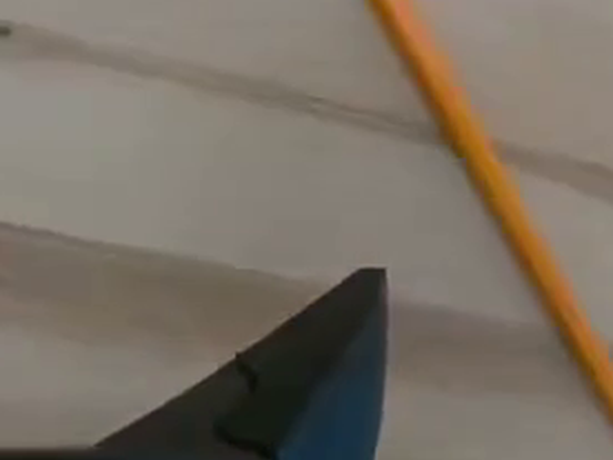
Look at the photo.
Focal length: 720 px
> Estimate depth: the orange pencil at (471, 152).
About 17.9 cm
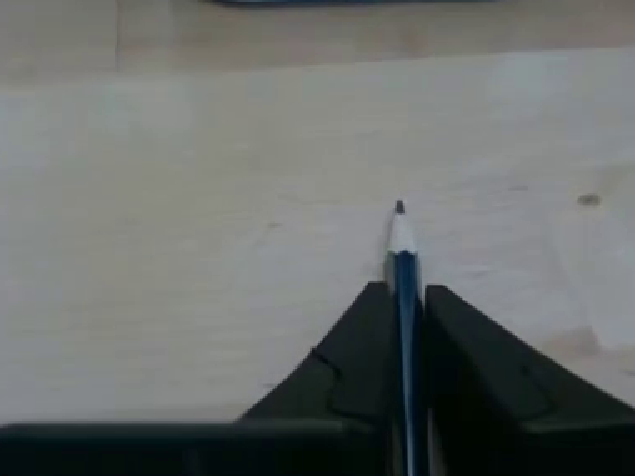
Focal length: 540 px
> Estimate depth: the thin blue pencil at (404, 255).
About 9.6 cm
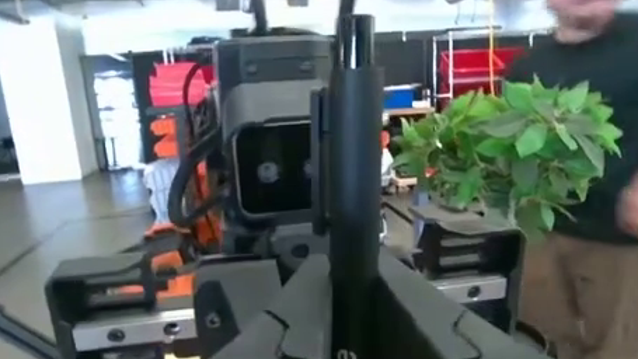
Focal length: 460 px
> Estimate depth: the dark pen at (355, 220).
About 8.7 cm
